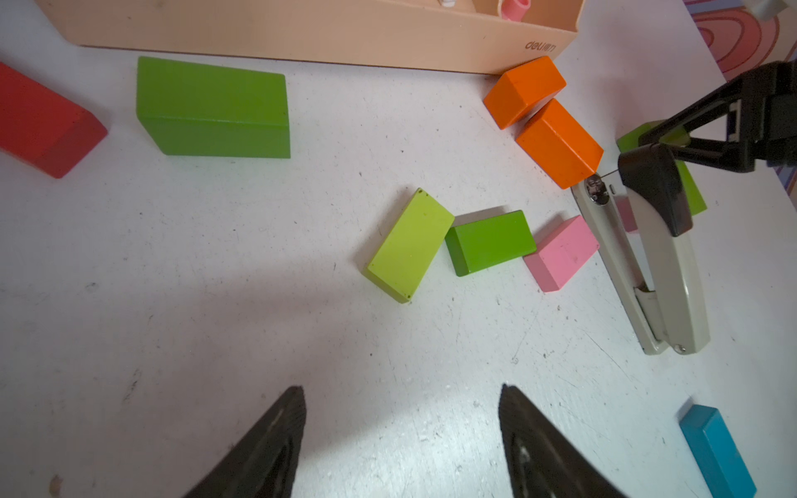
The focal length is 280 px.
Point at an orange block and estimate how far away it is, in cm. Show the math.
Pixel: (560, 146)
Endpoints: (532, 116), (588, 176)
Apparent size = sqrt((588 - 532)^2 + (176 - 116)^2) = 82 px
True size ≈ 6.2 cm
Depth = focal length * true size / apparent size = 280 * 6.2 / 82 = 21.2 cm
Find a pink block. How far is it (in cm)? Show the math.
Pixel: (565, 250)
Endpoints: (547, 237), (577, 270)
Apparent size = sqrt((577 - 547)^2 + (270 - 237)^2) = 45 px
True size ≈ 3.1 cm
Depth = focal length * true size / apparent size = 280 * 3.1 / 45 = 19.3 cm
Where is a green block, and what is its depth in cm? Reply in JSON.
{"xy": [206, 109], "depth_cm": 12.5}
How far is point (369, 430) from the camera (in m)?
0.141
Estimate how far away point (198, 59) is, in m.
0.159
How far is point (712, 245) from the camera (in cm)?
30.0
